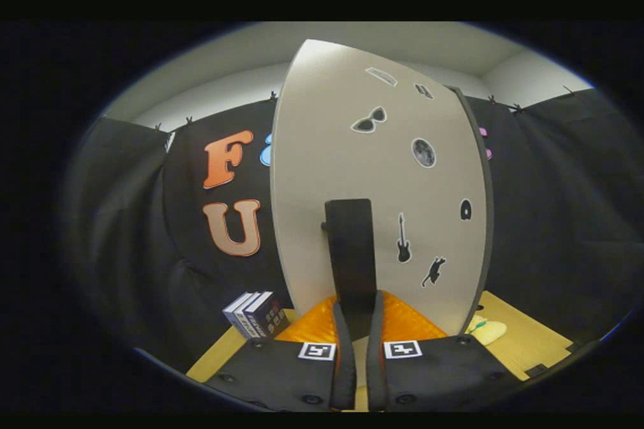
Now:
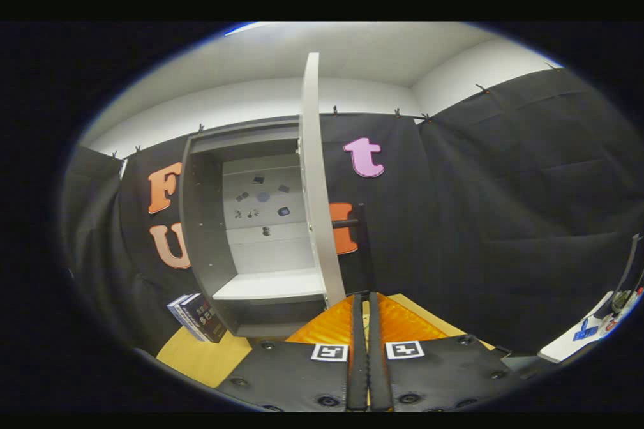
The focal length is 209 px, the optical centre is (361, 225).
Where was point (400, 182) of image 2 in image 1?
[505, 171]
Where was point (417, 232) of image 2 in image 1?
[518, 228]
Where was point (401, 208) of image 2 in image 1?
[508, 200]
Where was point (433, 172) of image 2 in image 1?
[533, 165]
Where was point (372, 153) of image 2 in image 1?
[483, 137]
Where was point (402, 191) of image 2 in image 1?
[509, 182]
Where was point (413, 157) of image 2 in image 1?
[516, 146]
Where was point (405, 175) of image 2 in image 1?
[509, 164]
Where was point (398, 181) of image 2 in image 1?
[503, 169]
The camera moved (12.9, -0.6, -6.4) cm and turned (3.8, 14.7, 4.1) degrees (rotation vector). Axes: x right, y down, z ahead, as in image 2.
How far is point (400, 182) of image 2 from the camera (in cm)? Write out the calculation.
Match in image 1: (505, 171)
Lens distortion: too large to triangulate
Estimated depth ≈ 57.9 cm
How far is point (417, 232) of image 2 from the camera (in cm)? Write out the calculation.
Match in image 1: (518, 228)
Lens distortion: too large to triangulate
Estimated depth ≈ 59.7 cm
